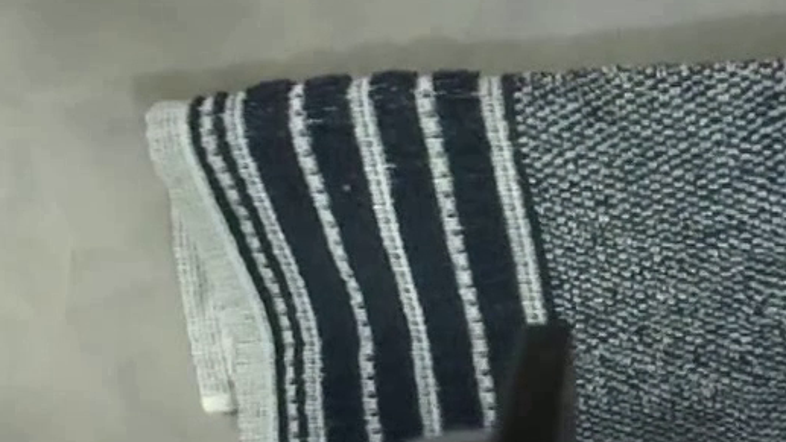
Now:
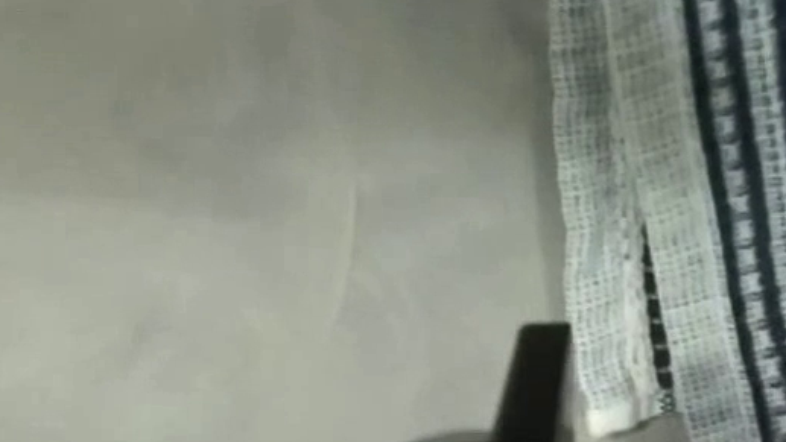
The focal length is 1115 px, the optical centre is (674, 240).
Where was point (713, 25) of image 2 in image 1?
[230, 186]
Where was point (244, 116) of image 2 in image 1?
[9, 198]
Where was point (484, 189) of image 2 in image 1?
[143, 255]
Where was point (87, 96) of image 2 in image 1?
out of view
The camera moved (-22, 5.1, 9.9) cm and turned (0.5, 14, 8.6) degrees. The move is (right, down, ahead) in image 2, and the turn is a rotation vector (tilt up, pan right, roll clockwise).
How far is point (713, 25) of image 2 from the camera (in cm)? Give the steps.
In image 1: (230, 186)
Lens distortion: small
Corrected for the turn = (230, 186) rotated by (-0.5, -14, -8.6) degrees = (-129, 288)
Disparity in x = -129 − 713 = -842 px
Pixels from centre = -129 − 674 = -803 px
Depth = (focal length × move right − pixels from centre × move ahead) / disparity = (1115 × (-22) − (-803) × 9.9) / (-842) = (-24530 − (-7949.7)) / (-842) = -16580.3 / (-842) = 19.7 cm
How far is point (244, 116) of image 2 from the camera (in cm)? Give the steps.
In image 1: (9, 198)
Lens distortion: small
Corrected for the turn = (9, 198) rotated by (-0.5, -14, -8.6) degrees = (-430, 344)
Disparity in x = -430 − 244 = -674 px
Pixels from centre = -430 − 674 = -1104 px
Depth = (focal length × move right − pixels from centre × move ahead) / disparity = (1115 × (-22) − (-1104) × 9.9) / (-674) = (-24530 − (-10929.6)) / (-674) = -13600.4 / (-674) = 20.2 cm
